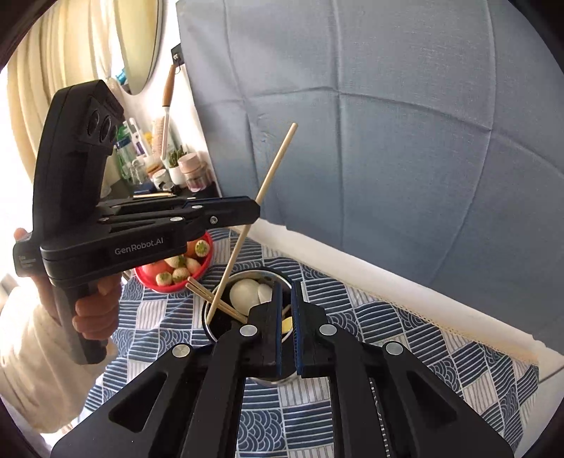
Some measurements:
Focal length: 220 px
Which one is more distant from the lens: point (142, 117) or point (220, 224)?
Point (142, 117).

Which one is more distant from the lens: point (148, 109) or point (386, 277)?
Point (148, 109).

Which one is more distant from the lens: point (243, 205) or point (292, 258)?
Point (292, 258).

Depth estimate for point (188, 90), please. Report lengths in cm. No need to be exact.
Approx. 42 cm.

